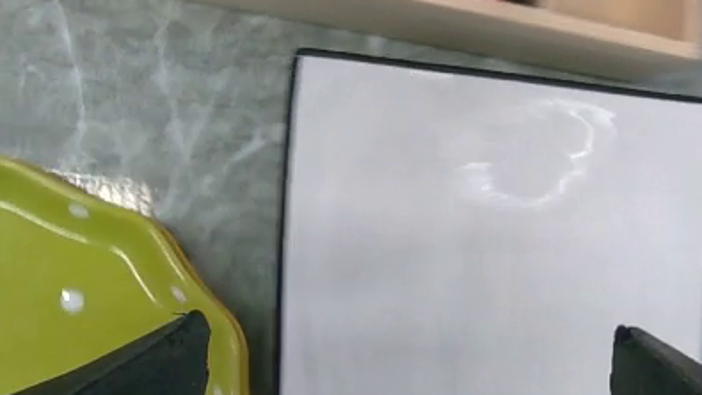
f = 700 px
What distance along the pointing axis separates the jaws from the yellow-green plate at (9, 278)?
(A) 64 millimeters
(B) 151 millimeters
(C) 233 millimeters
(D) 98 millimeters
(A) 64 millimeters
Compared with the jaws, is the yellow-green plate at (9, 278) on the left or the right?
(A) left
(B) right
(A) left
